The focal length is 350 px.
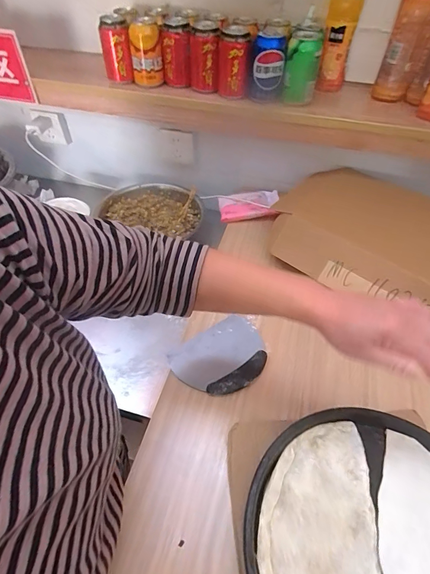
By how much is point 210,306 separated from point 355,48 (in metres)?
0.754

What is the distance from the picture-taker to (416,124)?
0.662 m

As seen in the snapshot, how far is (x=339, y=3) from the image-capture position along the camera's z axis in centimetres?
67.5

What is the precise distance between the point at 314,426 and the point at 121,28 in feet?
2.614

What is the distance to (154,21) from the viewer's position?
0.709 meters

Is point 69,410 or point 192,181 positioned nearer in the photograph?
point 69,410

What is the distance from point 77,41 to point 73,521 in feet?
3.939

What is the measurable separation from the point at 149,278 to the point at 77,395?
0.494 ft

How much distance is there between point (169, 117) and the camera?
0.769 meters

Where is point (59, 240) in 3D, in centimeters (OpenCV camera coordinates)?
(-13.2, -4.0, 29.6)

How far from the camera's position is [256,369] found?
53.8 centimetres

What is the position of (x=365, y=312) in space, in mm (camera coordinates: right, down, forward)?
(146, 25, 337)

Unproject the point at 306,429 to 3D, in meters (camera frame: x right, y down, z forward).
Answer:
(0.116, 0.180, 0.441)

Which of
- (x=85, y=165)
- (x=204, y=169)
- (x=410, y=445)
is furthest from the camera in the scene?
(x=85, y=165)

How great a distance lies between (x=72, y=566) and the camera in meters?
0.260

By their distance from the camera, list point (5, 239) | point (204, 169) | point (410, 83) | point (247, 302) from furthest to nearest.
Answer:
point (204, 169) → point (410, 83) → point (247, 302) → point (5, 239)

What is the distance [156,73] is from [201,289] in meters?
0.565

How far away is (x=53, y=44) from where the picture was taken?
97.6 centimetres

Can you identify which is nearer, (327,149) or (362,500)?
(362,500)

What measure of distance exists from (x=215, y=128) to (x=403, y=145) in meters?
0.384

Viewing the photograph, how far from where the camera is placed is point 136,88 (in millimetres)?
750

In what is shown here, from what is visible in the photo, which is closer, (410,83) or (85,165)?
(410,83)

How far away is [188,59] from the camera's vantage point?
0.703 m
